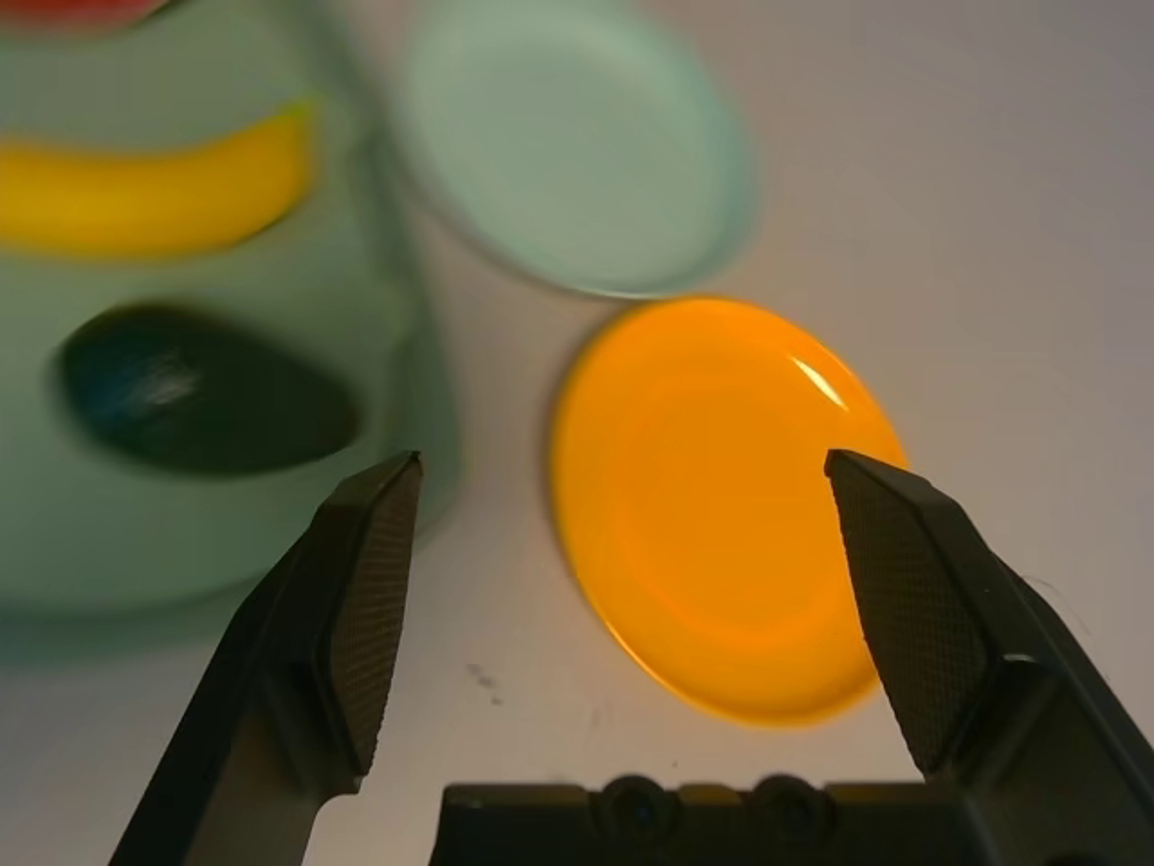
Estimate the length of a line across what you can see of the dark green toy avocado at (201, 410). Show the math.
True size ≈ 5.8 cm
Endpoints: (179, 472), (232, 325)
Size in the image = sqrt((232 - 179)^2 + (472 - 325)^2) = 156 px
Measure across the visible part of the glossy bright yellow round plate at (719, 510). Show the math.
True size ≈ 18.7 cm
Endpoints: (692, 704), (749, 303)
Size in the image = sqrt((749 - 692)^2 + (704 - 303)^2) = 405 px
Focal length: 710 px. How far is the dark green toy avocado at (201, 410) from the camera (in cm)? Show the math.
Distance = focal length * true size / size in the image = 710 * 5.8 / 156 = 26.4 cm
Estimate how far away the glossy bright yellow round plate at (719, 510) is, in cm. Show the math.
Distance = focal length * true size / size in the image = 710 * 18.7 / 405 = 32.8 cm
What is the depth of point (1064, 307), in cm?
46.5
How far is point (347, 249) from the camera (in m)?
0.294
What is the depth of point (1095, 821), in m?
0.069
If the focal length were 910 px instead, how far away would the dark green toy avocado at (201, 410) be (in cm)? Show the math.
Distance = focal length * true size / size in the image = 910 * 5.8 / 156 = 33.8 cm
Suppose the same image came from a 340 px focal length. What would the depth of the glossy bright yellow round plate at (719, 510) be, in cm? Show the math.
Distance = focal length * true size / size in the image = 340 * 18.7 / 405 = 15.7 cm
